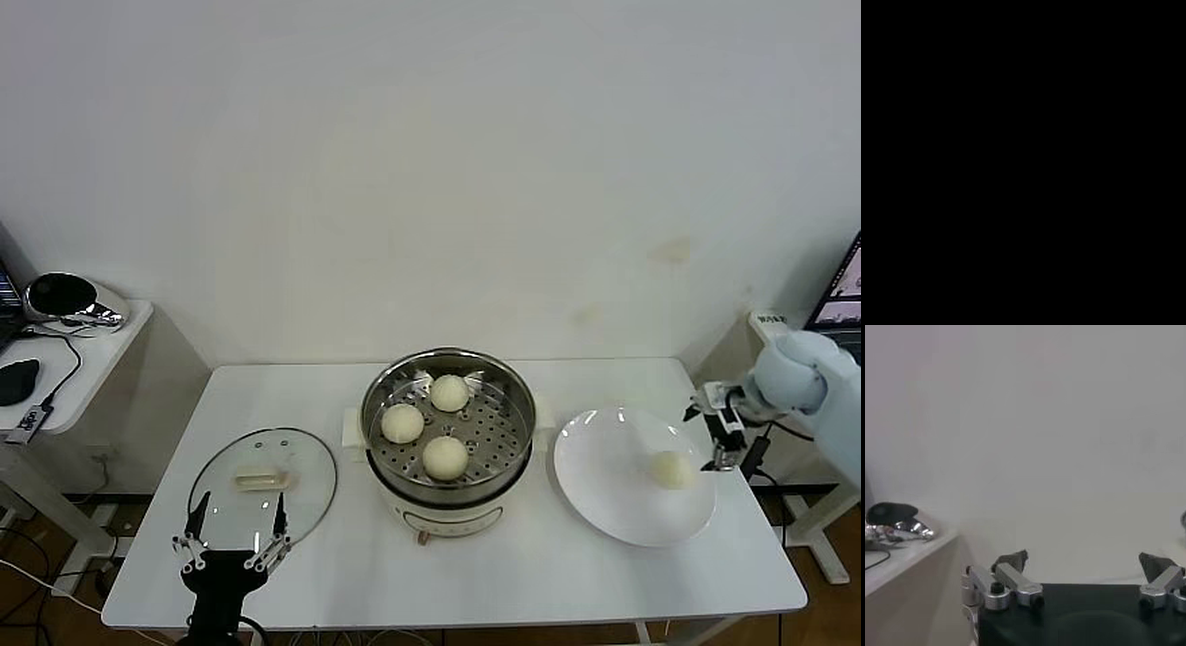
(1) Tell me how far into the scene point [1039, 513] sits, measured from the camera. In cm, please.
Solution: about 75.9 cm
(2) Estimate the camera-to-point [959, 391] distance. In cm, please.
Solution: about 76.9 cm
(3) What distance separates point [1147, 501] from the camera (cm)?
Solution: about 68.5 cm
